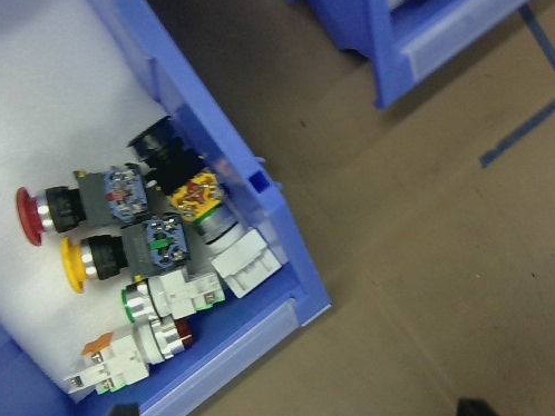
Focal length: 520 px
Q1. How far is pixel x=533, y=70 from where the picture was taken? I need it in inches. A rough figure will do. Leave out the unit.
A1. 18

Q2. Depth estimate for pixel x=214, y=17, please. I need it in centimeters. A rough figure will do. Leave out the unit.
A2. 39

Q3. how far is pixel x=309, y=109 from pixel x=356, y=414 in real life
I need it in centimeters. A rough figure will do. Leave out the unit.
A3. 25

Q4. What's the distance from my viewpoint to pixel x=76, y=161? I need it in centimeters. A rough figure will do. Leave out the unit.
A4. 36

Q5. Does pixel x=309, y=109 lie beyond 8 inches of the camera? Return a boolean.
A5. true

